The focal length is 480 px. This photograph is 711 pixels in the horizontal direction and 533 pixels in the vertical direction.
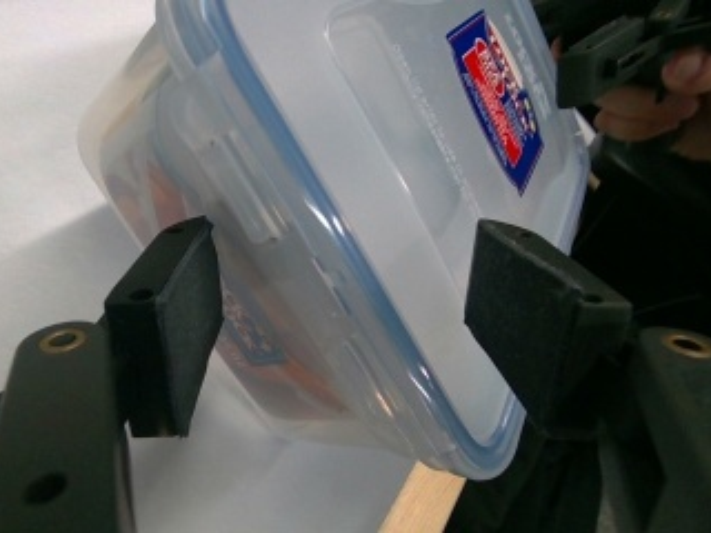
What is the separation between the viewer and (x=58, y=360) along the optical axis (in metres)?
0.063

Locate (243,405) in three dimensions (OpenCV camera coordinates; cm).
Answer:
(-3.4, 4.2, 14.2)

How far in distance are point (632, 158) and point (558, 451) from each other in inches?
9.45

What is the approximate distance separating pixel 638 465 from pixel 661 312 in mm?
441

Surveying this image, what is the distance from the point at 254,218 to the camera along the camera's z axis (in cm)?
9.2

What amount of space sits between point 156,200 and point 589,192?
1.401ft

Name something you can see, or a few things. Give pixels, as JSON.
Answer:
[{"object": "container", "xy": [343, 209]}]

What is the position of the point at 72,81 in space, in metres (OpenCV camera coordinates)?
(-0.100, -0.066, 0.161)

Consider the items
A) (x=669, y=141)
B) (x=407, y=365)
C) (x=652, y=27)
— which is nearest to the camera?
(x=407, y=365)

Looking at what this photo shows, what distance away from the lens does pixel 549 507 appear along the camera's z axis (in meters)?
0.271

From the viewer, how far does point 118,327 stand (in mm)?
71

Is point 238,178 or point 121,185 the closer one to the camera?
point 238,178

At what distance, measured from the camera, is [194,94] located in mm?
84

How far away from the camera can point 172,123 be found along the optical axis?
0.090 m

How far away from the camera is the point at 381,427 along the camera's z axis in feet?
0.353

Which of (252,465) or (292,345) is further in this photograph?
(252,465)

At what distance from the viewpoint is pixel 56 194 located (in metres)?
0.139

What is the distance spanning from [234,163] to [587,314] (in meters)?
0.064
